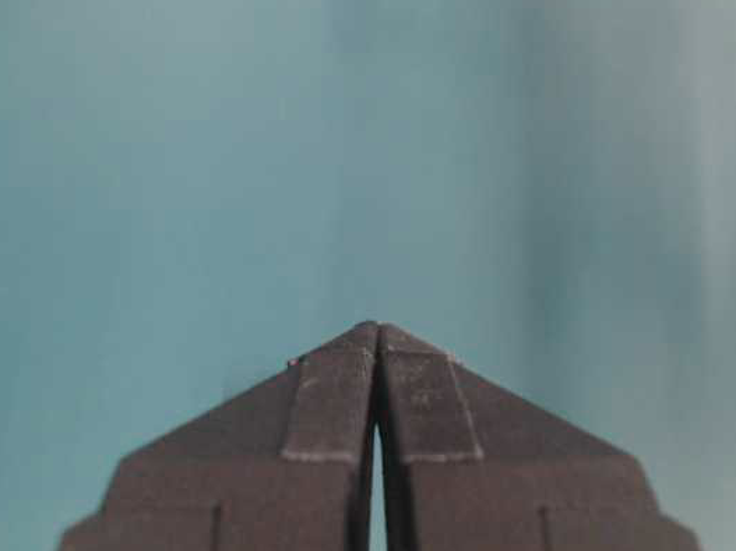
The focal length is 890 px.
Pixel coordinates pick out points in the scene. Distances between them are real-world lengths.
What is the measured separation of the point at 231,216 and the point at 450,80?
9.9 centimetres

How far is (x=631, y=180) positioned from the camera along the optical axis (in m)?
0.34

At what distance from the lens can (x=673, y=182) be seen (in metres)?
0.34

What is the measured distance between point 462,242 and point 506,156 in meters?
0.04

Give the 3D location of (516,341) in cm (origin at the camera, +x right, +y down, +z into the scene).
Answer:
(5.3, 2.4, 32.1)

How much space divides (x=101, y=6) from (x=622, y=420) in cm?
24.8

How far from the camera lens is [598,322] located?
0.32 meters

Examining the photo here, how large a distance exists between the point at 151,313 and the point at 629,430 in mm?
174

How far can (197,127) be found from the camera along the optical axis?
331 mm

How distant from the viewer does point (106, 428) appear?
301mm

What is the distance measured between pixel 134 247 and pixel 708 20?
24.3 centimetres

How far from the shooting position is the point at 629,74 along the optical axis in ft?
1.15

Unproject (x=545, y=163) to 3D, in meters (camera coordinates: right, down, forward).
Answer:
(0.067, -0.042, 0.338)

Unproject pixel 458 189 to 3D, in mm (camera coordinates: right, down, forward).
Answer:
(34, -32, 333)

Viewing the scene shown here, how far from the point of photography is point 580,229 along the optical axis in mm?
333

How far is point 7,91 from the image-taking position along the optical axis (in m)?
0.33

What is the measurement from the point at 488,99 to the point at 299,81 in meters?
0.07

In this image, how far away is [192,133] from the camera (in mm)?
330
